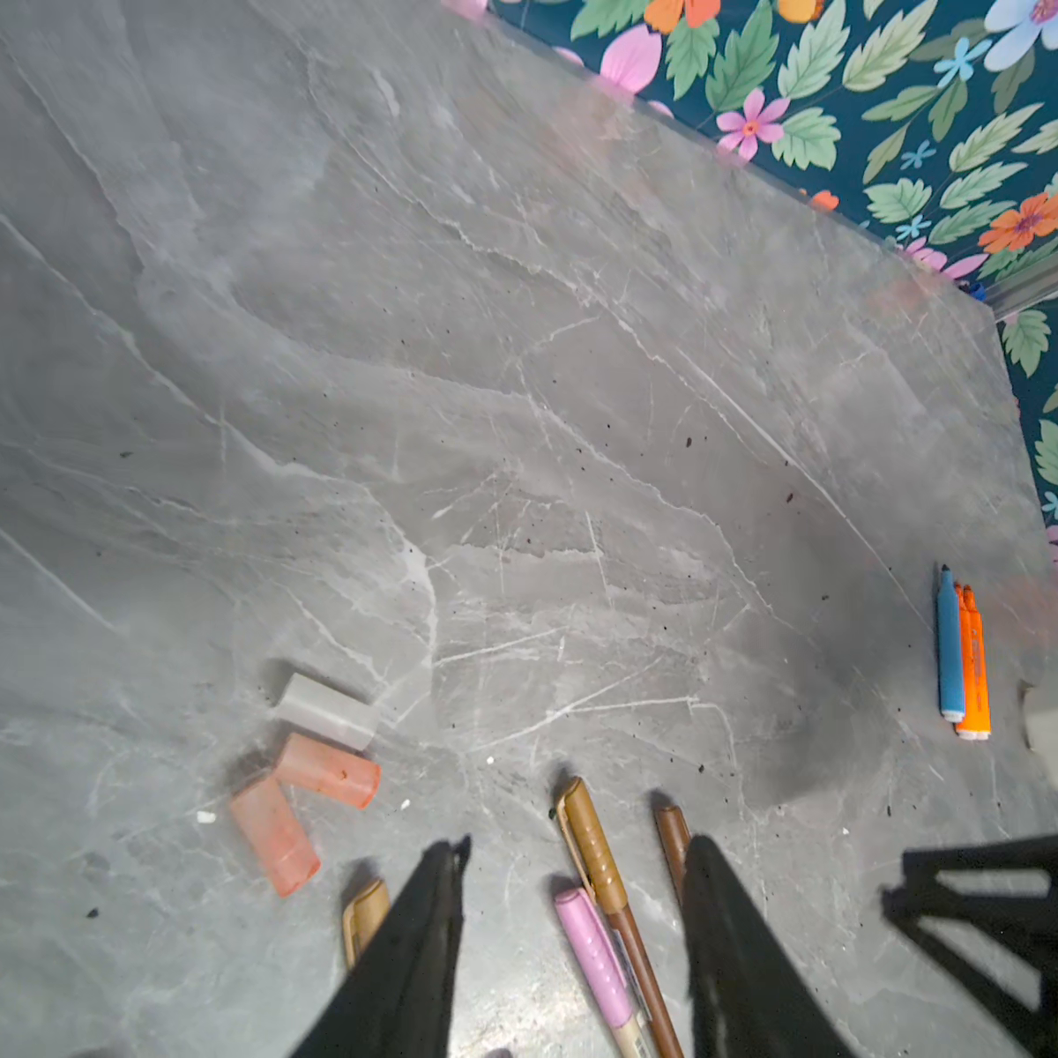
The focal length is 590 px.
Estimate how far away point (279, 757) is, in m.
0.21
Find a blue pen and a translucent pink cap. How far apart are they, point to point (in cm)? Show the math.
Blue pen: pixel (954, 699), depth ≈ 46.4 cm
Translucent pink cap: pixel (584, 927), depth ≈ 25.8 cm
Difference in the image plane ≈ 29.7 cm
Depth difference = 46.4 - 25.8 = 20.6 cm
Straight-line distance = √(difference in the image plane² + depth difference²) = √(29.7² + 20.6²) = 36.1 cm
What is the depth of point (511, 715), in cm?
27.4
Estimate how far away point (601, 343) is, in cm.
35.6
